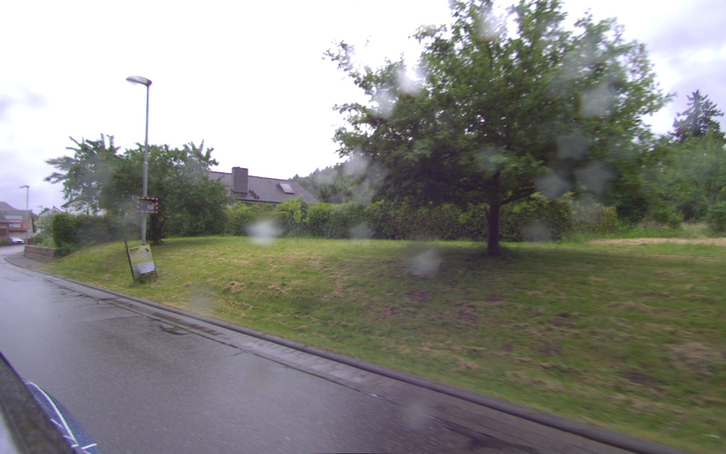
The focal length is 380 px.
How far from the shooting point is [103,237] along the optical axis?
77.4 feet

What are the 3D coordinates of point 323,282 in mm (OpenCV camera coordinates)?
(-739, 1200, 8175)

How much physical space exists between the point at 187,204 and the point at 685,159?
1699 centimetres

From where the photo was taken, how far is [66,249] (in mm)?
22239

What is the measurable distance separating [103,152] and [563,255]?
20.6 meters

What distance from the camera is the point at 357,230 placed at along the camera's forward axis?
59.0 ft

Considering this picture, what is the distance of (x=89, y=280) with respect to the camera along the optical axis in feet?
46.6

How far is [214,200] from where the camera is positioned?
57.2ft

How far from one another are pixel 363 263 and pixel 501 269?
3222 millimetres

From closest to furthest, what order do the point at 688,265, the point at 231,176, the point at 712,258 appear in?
the point at 688,265 < the point at 712,258 < the point at 231,176

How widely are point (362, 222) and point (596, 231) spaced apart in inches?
373

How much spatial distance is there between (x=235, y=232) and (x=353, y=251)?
58.2 feet

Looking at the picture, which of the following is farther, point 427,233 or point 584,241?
point 427,233

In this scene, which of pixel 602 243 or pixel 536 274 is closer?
pixel 536 274

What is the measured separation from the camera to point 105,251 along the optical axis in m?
21.7

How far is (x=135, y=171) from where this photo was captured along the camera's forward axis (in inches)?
644

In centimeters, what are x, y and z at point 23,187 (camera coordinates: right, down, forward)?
(-3169, -349, 3577)

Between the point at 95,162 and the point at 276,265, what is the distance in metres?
11.7

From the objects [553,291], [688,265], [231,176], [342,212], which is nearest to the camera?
[553,291]

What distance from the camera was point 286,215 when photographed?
22.4 meters

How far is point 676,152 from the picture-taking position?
266 inches

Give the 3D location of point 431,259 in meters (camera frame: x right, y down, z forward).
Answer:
(1.67, 0.74, 8.54)

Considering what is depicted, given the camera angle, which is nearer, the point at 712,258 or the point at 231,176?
the point at 712,258
